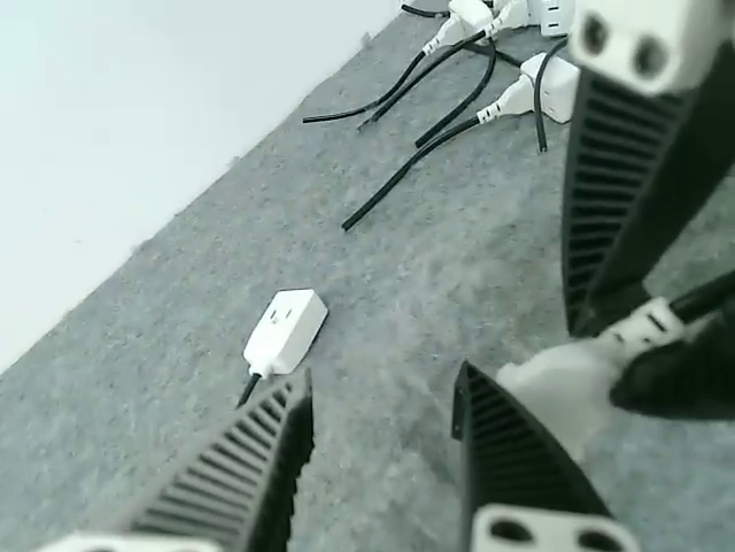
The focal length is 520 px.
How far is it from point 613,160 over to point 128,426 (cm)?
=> 31.5
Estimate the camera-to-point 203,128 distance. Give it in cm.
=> 46.5
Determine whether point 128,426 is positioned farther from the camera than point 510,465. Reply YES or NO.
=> YES
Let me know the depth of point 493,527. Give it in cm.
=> 7.1
